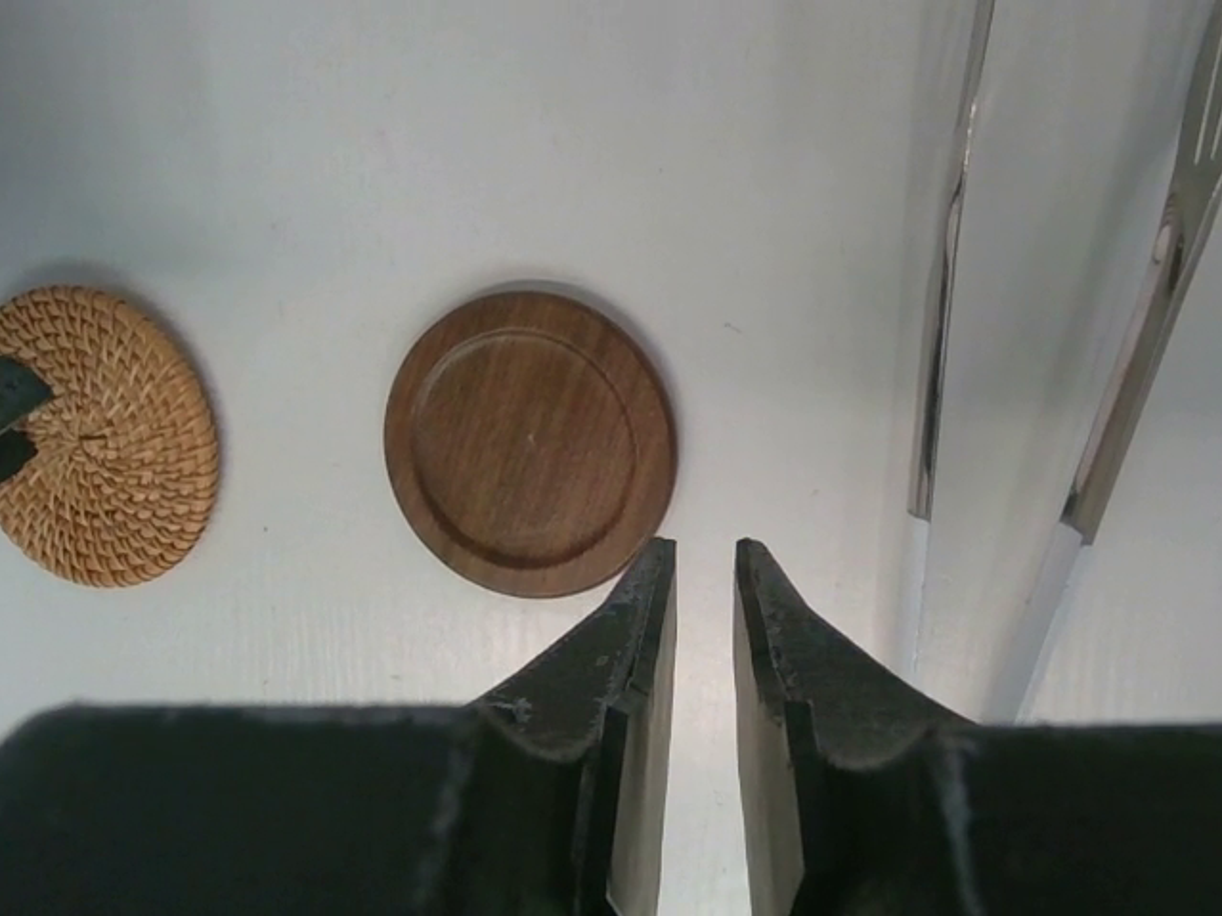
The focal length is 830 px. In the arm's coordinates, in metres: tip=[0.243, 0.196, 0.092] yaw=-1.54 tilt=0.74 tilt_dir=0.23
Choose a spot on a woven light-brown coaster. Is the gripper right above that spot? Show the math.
Woven light-brown coaster: pixel (102, 507)
Going straight down, the gripper lands at: (762, 468)
Gap right in the image ≈ -0.220 m
Gap up in the image ≈ -0.019 m
Image right, in the arm's axes = (cos(yaw), sin(yaw)) = (cos(-1.54), sin(-1.54)) = (0.031, -1.000)
Image up, in the arm's axes = (-sin(yaw), cos(yaw)) = (1.000, 0.031)
Move = gap right · image right + gap up · image up = -0.220 · (0.031, -1.000) + (-0.019) · (1.000, 0.031) = (-0.026, 0.219) m
Target = tip + move = (0.243, 0.196) + (-0.026, 0.219) = (0.217, 0.415) m
Length of the move = √((-0.026)² + 0.219²) = 0.221 m
Lined up (within 0.02 m)? 0.221 ≥ 0.02, so no
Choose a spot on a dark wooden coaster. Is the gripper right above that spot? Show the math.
Dark wooden coaster: pixel (530, 419)
Going straight down, the gripper lands at: (762, 468)
Gap right in the image ≈ -0.067 m
Gap up in the image ≈ 0.013 m
Image right, in the arm's axes = (cos(yaw), sin(yaw)) = (cos(-1.54), sin(-1.54)) = (0.031, -1.000)
Image up, in the arm's axes = (-sin(yaw), cos(yaw)) = (1.000, 0.031)
Move = gap right · image right + gap up · image up = -0.067 · (0.031, -1.000) + 0.013 · (1.000, 0.031) = (0.011, 0.067) m
Target = tip + move = (0.243, 0.196) + (0.011, 0.067) = (0.254, 0.263) m
Length of the move = √(0.011² + 0.067²) = 0.068 m
Lined up (within 0.02 m)? 0.068 ≥ 0.02, so no
